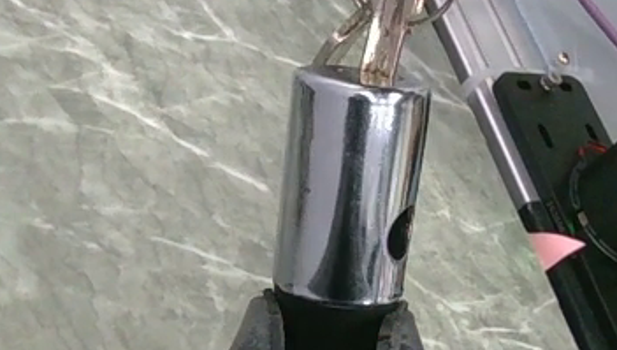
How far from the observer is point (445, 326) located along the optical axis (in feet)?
1.100

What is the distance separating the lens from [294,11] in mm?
407

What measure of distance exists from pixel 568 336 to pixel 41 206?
0.248 m

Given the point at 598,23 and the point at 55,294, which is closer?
the point at 55,294

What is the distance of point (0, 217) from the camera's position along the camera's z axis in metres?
0.283

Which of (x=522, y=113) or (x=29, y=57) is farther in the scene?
(x=522, y=113)

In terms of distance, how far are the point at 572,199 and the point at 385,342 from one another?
12.01 inches

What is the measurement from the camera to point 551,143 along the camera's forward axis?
0.423 metres

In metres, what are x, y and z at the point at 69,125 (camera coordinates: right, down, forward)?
(-0.095, -0.019, 0.315)

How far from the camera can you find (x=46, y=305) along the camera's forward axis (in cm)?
27.1

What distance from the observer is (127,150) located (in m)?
0.320

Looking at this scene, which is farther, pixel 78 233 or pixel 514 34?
pixel 514 34

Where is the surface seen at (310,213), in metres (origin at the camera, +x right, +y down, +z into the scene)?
(0.001, 0.007, 0.134)

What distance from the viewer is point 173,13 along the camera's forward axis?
1.219 ft

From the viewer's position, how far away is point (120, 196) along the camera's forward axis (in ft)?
1.007

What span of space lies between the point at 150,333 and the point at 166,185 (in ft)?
0.214

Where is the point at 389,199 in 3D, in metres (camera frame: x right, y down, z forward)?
(0.014, 0.004, 0.133)

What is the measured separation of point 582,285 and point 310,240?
0.287 m

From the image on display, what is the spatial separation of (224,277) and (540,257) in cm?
17.6

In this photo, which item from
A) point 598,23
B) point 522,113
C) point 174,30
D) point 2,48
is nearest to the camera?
point 2,48

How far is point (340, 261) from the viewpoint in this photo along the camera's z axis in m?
0.133

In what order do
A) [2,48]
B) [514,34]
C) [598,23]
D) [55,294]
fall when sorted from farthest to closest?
[598,23]
[514,34]
[2,48]
[55,294]
